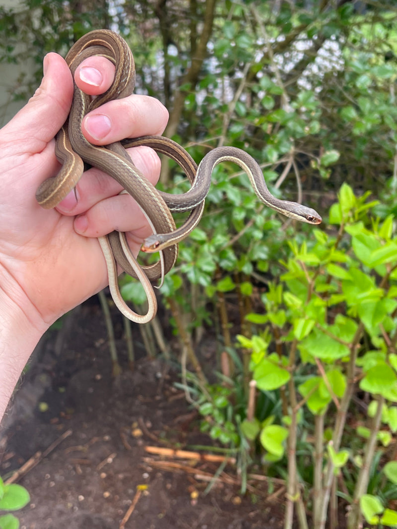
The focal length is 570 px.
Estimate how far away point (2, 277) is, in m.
0.786
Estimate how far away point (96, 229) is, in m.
0.771
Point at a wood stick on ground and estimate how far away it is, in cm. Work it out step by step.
Position in the image: (188, 455)
Opposite edges: (144, 448), (234, 460)
Size in the image = √((234 - 144)² + (460 - 448)²) = 91 px
Physical size ≈ 21.8 cm
Distance from the camera = focal length · physical size / size in the image = 570 · 21.8 / 91 = 136.5 cm
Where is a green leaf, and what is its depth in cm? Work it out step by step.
Position in the image: (324, 346)
Opposite edges: (302, 340), (349, 353)
Size in the image = √((349 - 302)² + (353 - 340)²) = 49 px
Physical size ≈ 7.2 cm
Distance from the camera = focal length · physical size / size in the image = 570 · 7.2 / 49 = 83.8 cm
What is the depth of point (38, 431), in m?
1.418
